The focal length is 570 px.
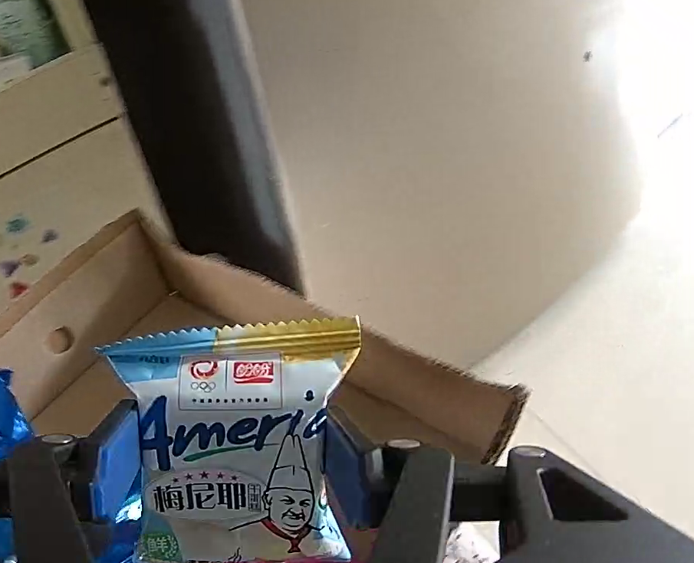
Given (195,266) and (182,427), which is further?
(195,266)

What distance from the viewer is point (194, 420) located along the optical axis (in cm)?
12.9

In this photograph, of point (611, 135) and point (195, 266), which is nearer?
point (195, 266)

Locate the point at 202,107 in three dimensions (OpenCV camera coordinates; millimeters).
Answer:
(-119, -148, 455)

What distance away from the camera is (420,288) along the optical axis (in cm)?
51.8

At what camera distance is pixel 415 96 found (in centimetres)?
39.1

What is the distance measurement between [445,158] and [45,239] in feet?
1.04

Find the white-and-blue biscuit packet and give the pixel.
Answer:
(241,450)

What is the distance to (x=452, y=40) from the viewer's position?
0.38m

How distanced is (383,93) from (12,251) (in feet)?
0.97

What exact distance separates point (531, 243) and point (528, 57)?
221mm

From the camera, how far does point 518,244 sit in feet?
1.93

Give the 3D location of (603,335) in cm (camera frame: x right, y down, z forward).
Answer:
(35.7, 7.2, 72.6)

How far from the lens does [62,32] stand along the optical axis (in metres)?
0.35

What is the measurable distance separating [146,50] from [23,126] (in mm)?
157

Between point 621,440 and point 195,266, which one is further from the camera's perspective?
point 621,440

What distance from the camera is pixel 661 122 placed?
691 mm

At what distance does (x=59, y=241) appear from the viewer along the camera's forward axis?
0.40m
